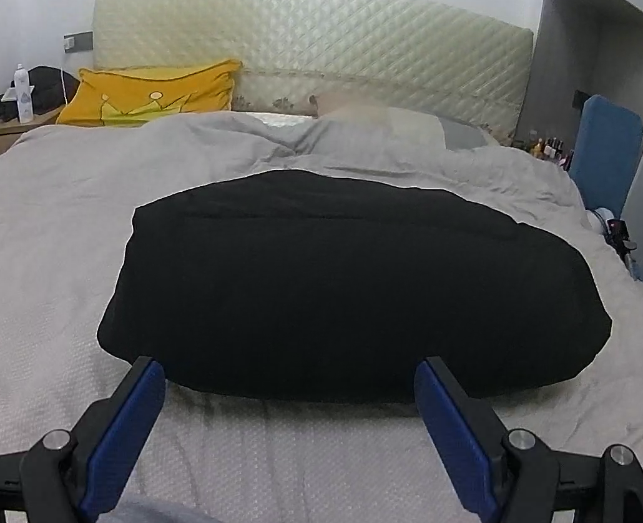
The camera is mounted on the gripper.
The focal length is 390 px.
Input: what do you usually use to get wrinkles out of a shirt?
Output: an iron or steamer
Input: Work out whether the yellow pillow located at 152,93 or the black garment located at 347,287 is the more distant one.
Output: The yellow pillow.
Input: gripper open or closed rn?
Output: It's open, with the two fingers spread well apart.
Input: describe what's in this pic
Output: A bedroom scene with a folded or bundled piece of black fabric lying on a light grey bedspread, a padded headboard and pillows behind it, and two gripper fingers in the foreground.
Input: What's the 3D distance the yellow pillow located at 152,93 to the spot at pixel 216,246? A rough figure will do.
Output: 44 in.
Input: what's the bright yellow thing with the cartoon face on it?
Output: It's a pillow.
